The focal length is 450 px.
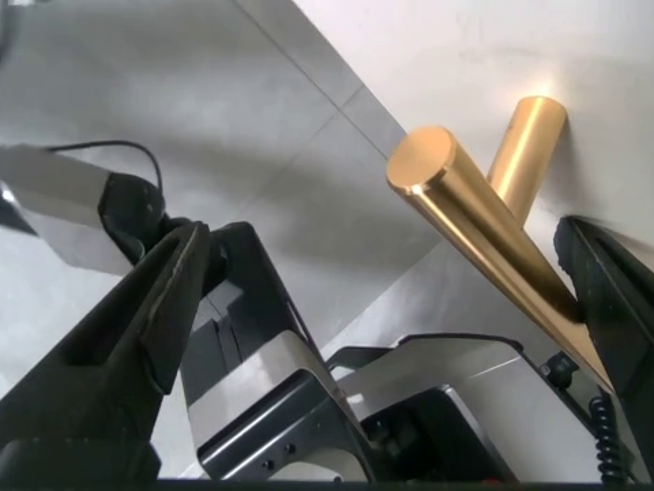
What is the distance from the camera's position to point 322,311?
3.069ft

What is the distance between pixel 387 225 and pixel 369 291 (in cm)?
17.4

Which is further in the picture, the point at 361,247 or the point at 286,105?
the point at 361,247

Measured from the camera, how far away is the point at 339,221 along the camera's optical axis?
78.1cm

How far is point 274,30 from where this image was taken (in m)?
0.539

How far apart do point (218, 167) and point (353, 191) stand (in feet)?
0.732

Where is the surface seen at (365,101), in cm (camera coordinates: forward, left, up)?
(64.0, -5.6, 20.7)

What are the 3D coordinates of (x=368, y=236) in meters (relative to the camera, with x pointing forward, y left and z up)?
(0.828, -0.078, 0.017)

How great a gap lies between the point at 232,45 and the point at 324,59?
0.119 m

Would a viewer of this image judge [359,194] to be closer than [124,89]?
No

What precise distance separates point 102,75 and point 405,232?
54.6cm

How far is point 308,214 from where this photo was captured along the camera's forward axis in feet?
2.472

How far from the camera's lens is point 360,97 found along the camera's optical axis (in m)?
0.632

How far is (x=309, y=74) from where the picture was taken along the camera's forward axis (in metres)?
0.588

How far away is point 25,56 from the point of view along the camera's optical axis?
494 mm

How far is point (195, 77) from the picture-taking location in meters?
0.553
